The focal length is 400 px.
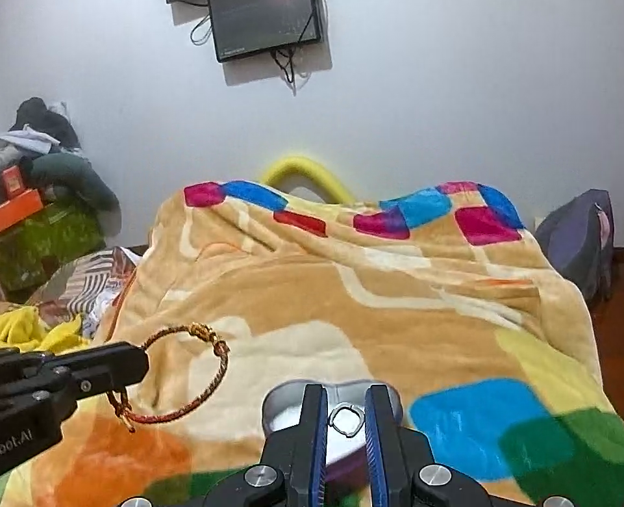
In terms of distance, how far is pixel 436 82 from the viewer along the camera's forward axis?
4.254 ft

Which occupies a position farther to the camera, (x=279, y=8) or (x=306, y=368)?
(x=279, y=8)

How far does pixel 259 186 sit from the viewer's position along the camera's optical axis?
3.015 ft

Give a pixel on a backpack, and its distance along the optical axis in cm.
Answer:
(579,247), 113.7 cm

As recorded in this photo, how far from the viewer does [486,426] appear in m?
0.251

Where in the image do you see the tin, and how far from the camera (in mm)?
(287,400), 281 mm

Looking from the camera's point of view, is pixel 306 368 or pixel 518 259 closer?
pixel 306 368

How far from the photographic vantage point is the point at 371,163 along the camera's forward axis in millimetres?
1477

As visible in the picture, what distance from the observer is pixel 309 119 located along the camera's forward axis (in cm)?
145.1

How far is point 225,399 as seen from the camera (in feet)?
1.099

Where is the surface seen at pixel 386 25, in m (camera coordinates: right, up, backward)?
(0.246, 0.813, -1.241)

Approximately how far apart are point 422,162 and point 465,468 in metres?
1.345

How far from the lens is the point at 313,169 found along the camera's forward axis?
4.910ft

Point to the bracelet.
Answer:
(215, 374)

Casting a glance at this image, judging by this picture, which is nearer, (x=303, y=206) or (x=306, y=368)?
(x=306, y=368)

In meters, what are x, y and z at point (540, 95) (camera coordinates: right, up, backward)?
(0.815, 0.603, -1.219)

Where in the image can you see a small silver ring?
(345, 420)

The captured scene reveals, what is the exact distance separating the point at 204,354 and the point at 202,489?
172 mm

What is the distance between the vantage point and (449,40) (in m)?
1.216

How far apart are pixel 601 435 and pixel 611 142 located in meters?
1.491

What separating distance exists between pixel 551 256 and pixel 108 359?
4.563ft
